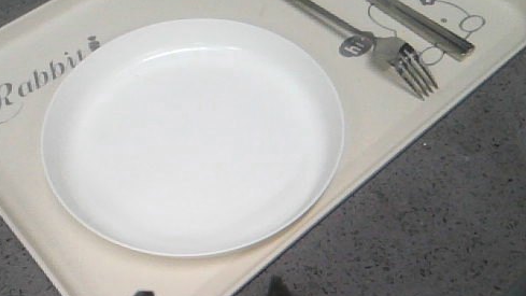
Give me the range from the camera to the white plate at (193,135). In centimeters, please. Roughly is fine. 34 cm
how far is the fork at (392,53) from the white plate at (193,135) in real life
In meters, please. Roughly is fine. 0.14 m
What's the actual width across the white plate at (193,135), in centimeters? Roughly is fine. 18 cm
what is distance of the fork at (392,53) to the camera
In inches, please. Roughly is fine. 14 in
